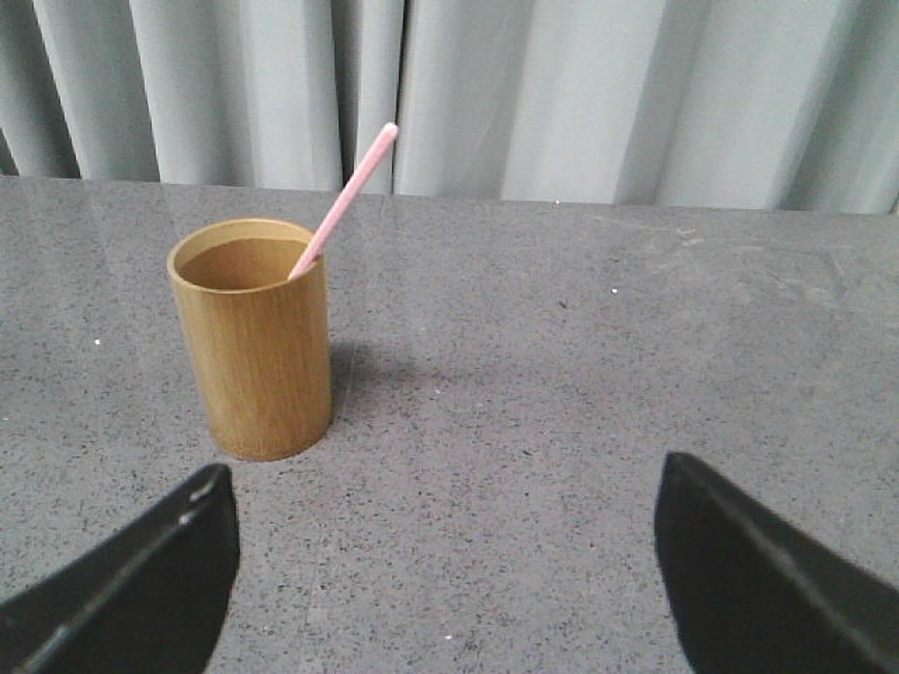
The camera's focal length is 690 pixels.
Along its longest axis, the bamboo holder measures 14.5 centimetres.
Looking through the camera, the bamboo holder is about 36.3 centimetres away.
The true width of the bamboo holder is 7.6 centimetres.
